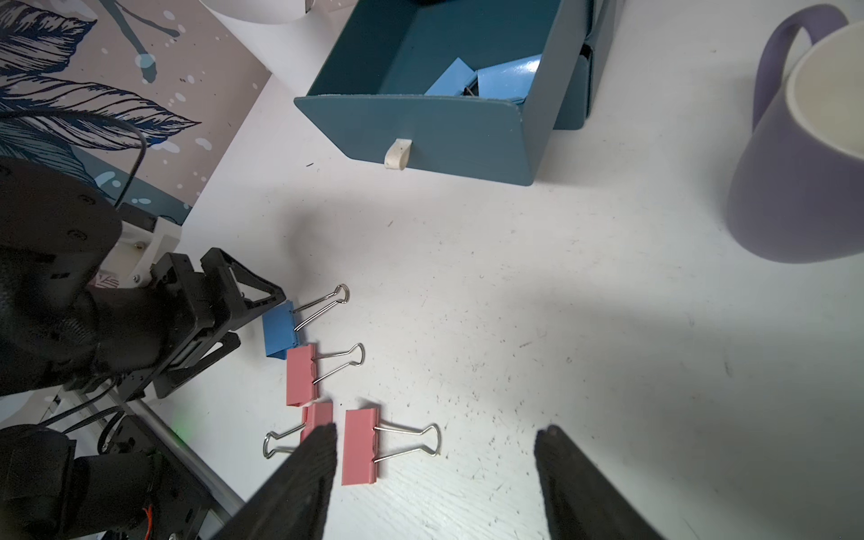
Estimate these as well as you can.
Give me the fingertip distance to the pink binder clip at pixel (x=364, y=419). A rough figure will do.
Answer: 18 cm
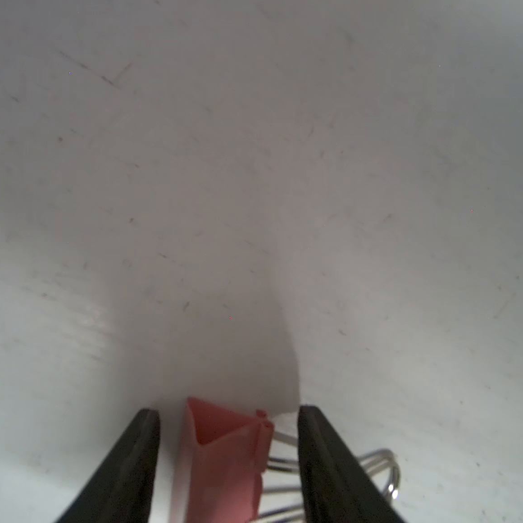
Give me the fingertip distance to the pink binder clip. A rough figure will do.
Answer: 1 cm
